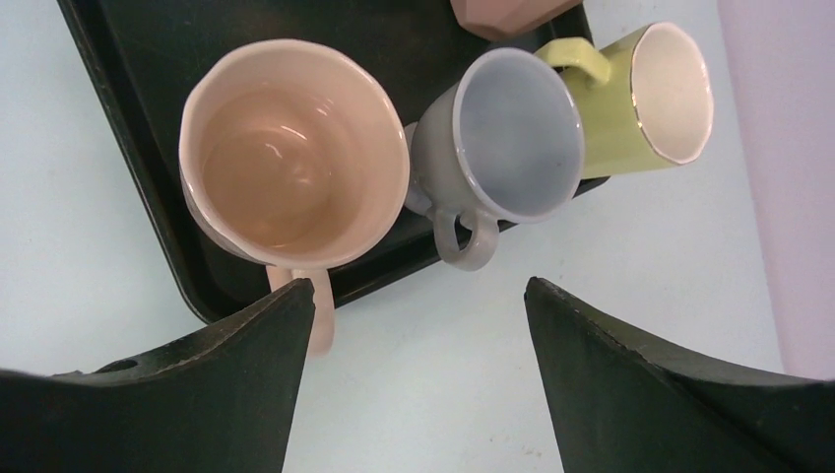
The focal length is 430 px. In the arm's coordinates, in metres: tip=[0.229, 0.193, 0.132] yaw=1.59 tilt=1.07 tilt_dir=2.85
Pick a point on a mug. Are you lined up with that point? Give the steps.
Mug: at (293, 152)
Spot straight below the gripper: (331, 285)
Offset right in the image ~ -0.021 m
Offset up in the image ~ 0.075 m
Image right, in the arm's axes = (cos(yaw), sin(yaw)) = (cos(1.59), sin(1.59)) = (-0.019, 1.000)
Image up, in the arm's axes = (-sin(yaw), cos(yaw)) = (-1.000, -0.019)
Move = offset right * image right + offset up * image up = -0.021 * (-0.019, 1.000) + 0.075 * (-1.000, -0.019) = (-0.075, -0.022) m
New position = tip + move = (0.229, 0.193) + (-0.075, -0.022) = (0.154, 0.171) m
Length of the move = sqrt((-0.075)**2 + (-0.022)**2) = 0.078 m
Lined up (within 0.02 m)? 0.078 >= 0.02, so no
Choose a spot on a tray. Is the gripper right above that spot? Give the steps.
Tray: at (152, 43)
Spot straight below the gripper: (331, 285)
Offset right in the image ~ -0.094 m
Offset up in the image ~ 0.121 m
Image right, in the arm's axes = (cos(yaw), sin(yaw)) = (cos(1.59), sin(1.59)) = (-0.019, 1.000)
Image up, in the arm's axes = (-sin(yaw), cos(yaw)) = (-1.000, -0.019)
Move = offset right * image right + offset up * image up = -0.094 * (-0.019, 1.000) + 0.121 * (-1.000, -0.019) = (-0.119, -0.096) m
New position = tip + move = (0.229, 0.193) + (-0.119, -0.096) = (0.110, 0.097) m
Length of the move = sqrt((-0.119)**2 + (-0.096)**2) = 0.153 m
Lined up (within 0.02 m)? 0.153 >= 0.02, so no
